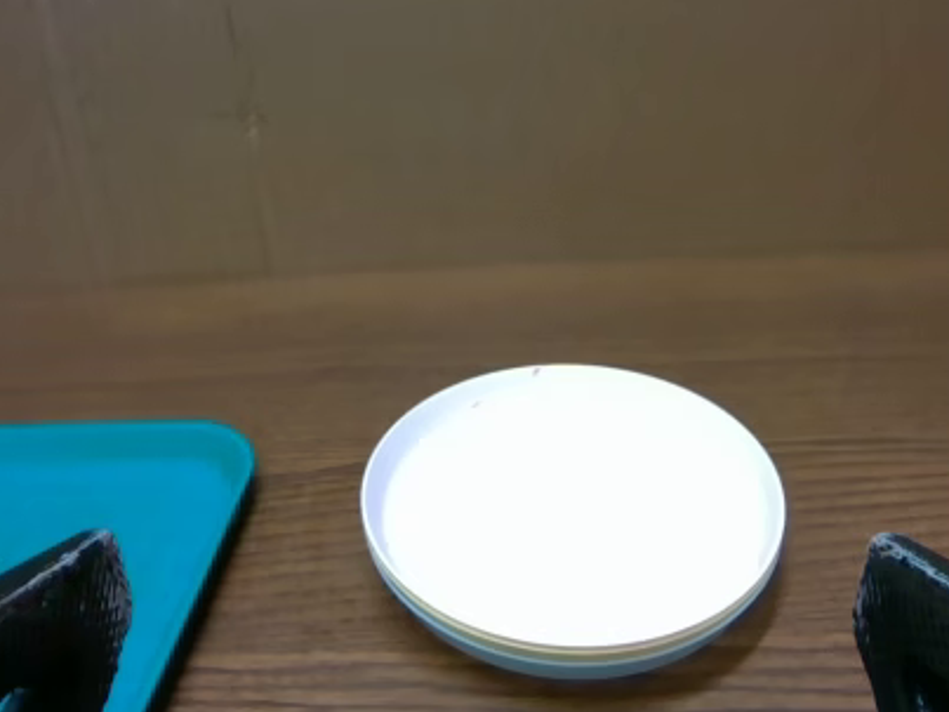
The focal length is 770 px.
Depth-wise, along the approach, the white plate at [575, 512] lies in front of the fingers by 0.21 m.
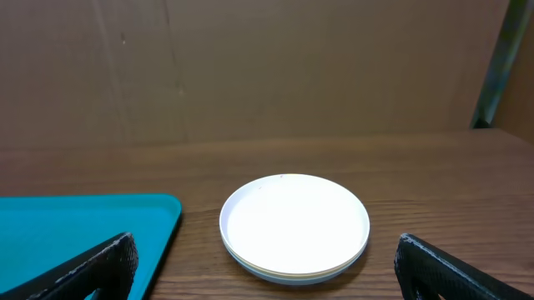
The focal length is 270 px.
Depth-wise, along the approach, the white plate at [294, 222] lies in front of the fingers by 0.21 m.
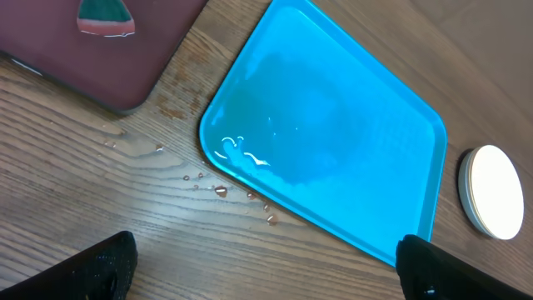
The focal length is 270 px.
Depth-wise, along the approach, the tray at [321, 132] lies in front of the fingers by 0.30 m.
